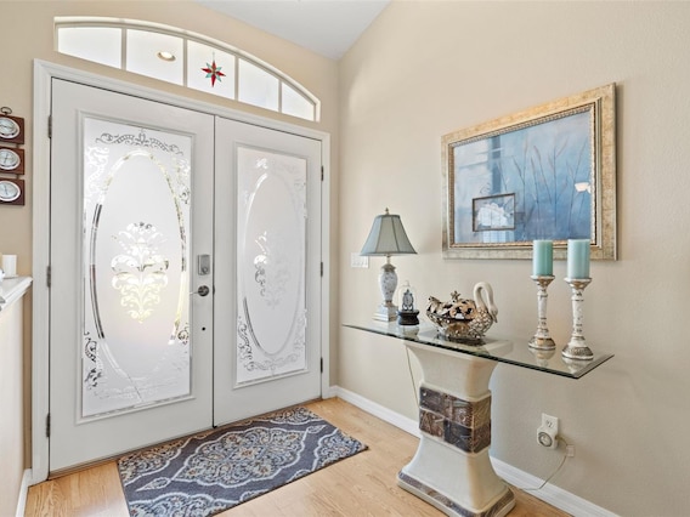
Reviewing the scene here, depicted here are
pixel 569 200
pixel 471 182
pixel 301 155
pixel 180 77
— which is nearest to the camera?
pixel 569 200

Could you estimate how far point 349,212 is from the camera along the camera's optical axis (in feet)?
9.94

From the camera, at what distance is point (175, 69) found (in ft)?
8.02

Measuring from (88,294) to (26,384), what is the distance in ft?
1.70

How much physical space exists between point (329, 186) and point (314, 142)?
372mm

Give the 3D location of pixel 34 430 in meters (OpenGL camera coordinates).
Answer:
(-1.61, -0.90, -1.98)

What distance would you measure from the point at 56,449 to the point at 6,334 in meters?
0.95

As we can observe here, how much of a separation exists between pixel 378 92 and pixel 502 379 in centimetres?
215

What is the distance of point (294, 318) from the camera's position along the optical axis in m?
2.91

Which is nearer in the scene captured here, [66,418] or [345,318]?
[66,418]

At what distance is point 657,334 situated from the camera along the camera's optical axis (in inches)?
55.7

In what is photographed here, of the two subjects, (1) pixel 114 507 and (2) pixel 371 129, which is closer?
(1) pixel 114 507

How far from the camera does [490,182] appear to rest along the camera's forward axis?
198 cm

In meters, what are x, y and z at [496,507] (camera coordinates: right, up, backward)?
(0.69, -1.14, -1.63)

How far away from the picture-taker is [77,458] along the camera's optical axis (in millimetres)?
2100

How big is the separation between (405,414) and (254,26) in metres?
3.00

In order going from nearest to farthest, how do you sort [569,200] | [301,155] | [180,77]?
[569,200] < [180,77] < [301,155]

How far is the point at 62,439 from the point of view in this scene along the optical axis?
2.07 meters

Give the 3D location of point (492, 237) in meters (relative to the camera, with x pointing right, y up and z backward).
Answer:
(0.82, 0.12, -1.97)

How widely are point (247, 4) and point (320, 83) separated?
75 centimetres

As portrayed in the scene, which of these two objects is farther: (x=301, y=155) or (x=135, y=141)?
(x=301, y=155)

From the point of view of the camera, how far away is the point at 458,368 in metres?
1.69

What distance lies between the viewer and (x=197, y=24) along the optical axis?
248 centimetres
